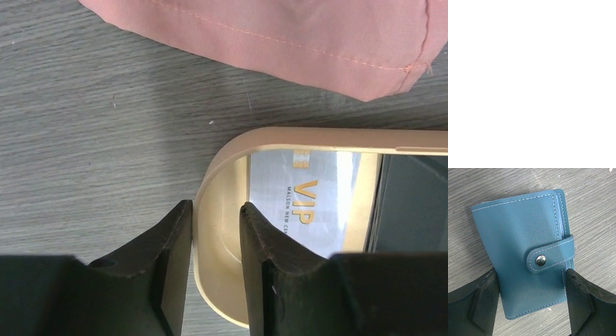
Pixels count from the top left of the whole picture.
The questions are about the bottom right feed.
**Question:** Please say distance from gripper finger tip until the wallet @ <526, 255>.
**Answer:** 30 millimeters in a straight line.

